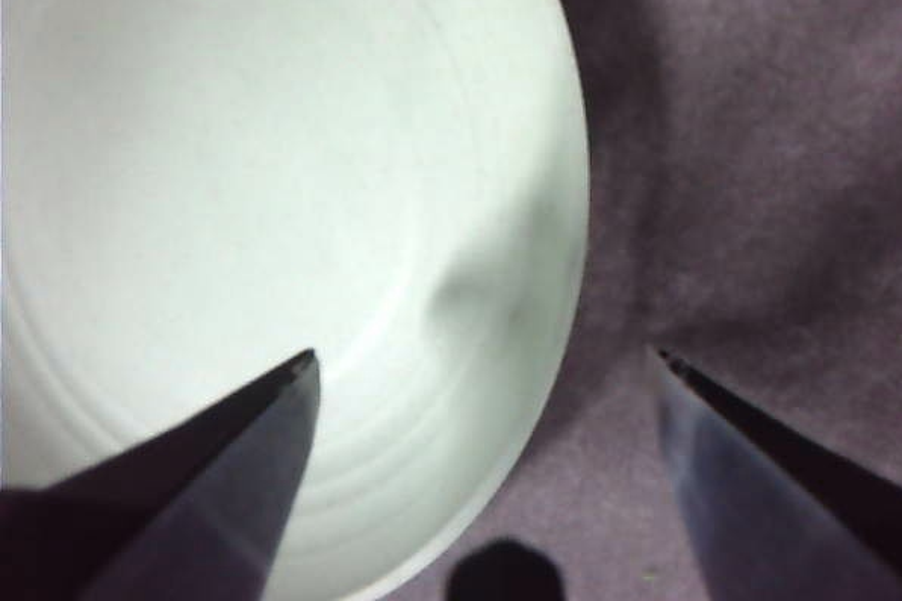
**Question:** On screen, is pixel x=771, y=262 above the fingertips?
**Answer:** yes

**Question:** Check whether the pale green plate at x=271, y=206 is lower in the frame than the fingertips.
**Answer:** no

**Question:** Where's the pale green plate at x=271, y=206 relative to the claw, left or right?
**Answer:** left

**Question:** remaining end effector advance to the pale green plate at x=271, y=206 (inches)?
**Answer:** 1.7 inches

